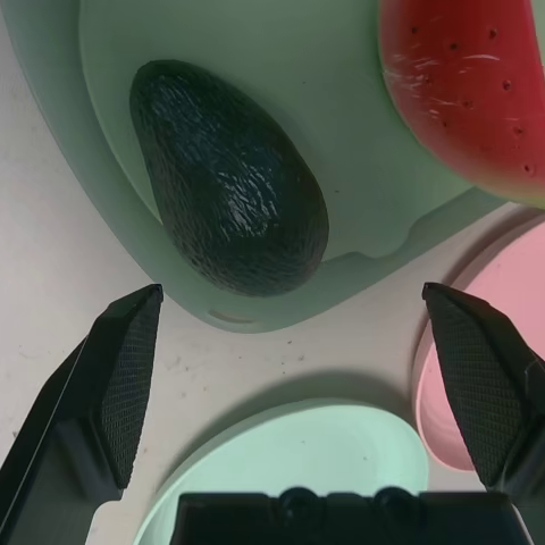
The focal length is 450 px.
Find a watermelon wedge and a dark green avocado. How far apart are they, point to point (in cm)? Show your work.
Watermelon wedge: at (461, 59), depth ≈ 17.1 cm
Dark green avocado: at (239, 199), depth ≈ 15.6 cm
Offset in the image plane ≈ 10.3 cm
Depth offset = 17.1 - 15.6 = 1.5 cm
Total distance = √(offset in the image plane² + depth offset²) = √(10.3² + 1.5²) = 10.4 cm
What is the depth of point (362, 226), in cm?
23.1
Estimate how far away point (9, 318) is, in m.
0.199
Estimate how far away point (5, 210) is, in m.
0.183
